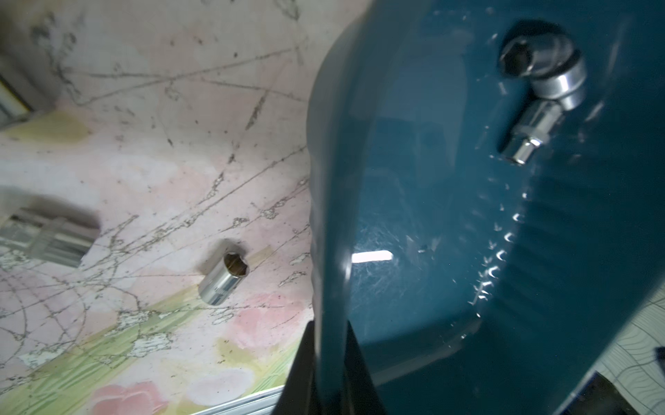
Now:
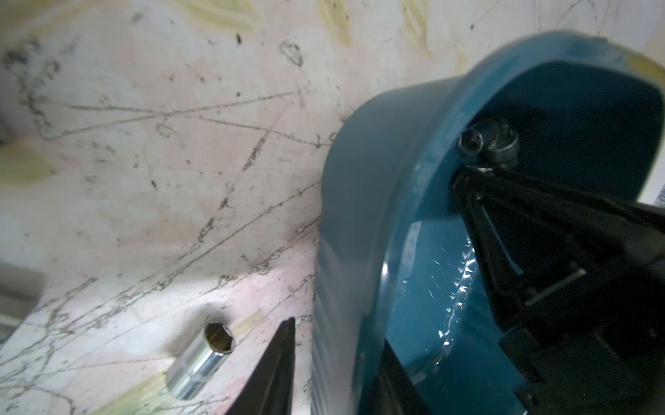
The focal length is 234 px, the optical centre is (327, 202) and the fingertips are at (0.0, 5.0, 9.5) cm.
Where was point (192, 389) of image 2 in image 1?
[218, 299]
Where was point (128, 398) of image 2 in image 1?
[175, 299]
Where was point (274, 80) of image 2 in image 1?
[270, 37]
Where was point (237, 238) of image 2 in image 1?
[245, 188]
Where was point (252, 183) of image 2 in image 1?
[255, 140]
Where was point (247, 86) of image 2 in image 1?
[244, 45]
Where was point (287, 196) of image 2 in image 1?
[289, 153]
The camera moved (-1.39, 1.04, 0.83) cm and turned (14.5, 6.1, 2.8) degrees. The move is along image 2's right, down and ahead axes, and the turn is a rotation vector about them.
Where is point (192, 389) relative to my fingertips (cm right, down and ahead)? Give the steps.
Match in image 1: (218, 299)
Lens distortion: small
Corrected for the turn = (218, 299) rotated by (-14.5, -6.1, -2.8) degrees = (172, 396)
Shift in x = 172 - 192 = -20 px
Pixels from centre = 172 - 327 = -155 px
Depth = (focal length * move right - pixels from centre * move ahead) / shift = (234 * (-1.39) - (-155) * 0.83) / (-20) = (-325.26 - (-128.65)) / (-20) = -196.61 / (-20) = 9.8 cm
Right of the camera: about -5.7 cm
Down from the camera: about 7.4 cm
From the fingertips = (right, down, depth) - fingertips = (-5.7, 7.4, 9.8) - (0.0, 5.0, 9.5) = (-5.7, 2.4, 0.3) cm
Is that point where the fingertips would close? no
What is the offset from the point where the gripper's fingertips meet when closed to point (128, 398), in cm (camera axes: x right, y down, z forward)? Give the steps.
Match in image 1: (175, 299)
Lens distortion: small
Corrected for the turn = (175, 299) rotated by (-14.5, -6.1, -2.8) degrees = (114, 403)
Shift in x = 114 - 128 = -14 px
Pixels from centre = 114 - 327 = -213 px
Depth = (focal length * move right - pixels from centre * move ahead) / shift = (234 * (-1.39) - (-213) * 0.83) / (-14) = (-325.26 - (-176.79)) / (-14) = -148.47 / (-14) = 10.6 cm
Right of the camera: about -9.1 cm
Down from the camera: about 8.4 cm
From the fingertips = (right, down, depth) - fingertips = (-9.1, 8.4, 10.6) - (0.0, 5.0, 9.5) = (-9.1, 3.4, 1.1) cm
Is that point where the fingertips would close? no
